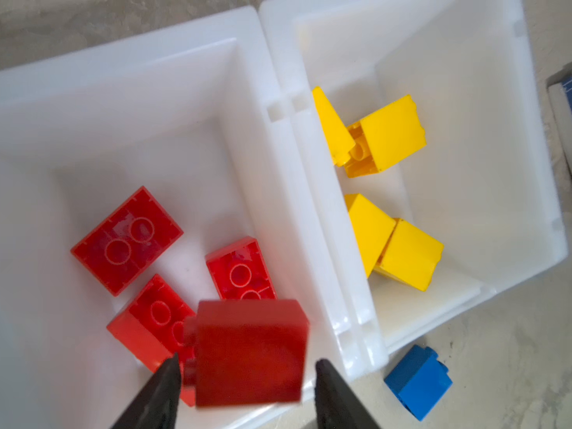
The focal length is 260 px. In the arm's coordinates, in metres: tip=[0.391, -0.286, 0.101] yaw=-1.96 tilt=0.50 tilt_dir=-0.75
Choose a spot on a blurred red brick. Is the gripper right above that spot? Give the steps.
Blurred red brick: at (249, 351)
Going straight down, the gripper lands at: (246, 376)
Gap right in the image ≈ -0.001 m
Gap up in the image ≈ 0.013 m
Image right, in the arm's axes = (cos(yaw), sin(yaw)) = (cos(-1.96), sin(-1.96)) = (-0.379, -0.925)
Image up, in the arm's axes = (-sin(yaw), cos(yaw)) = (0.925, -0.379)
Move = gap right × image right + gap up × image up = -0.001 × (-0.379, -0.925) + 0.013 × (0.925, -0.379) = (0.012, -0.004) m
Target = tip + move = (0.391, -0.286) + (0.012, -0.004) = (0.403, -0.290) m
Length of the move = √(0.012² + (-0.004)²) = 0.013 m
Lined up (within 0.02 m)? 0.013 < 0.02, so yes
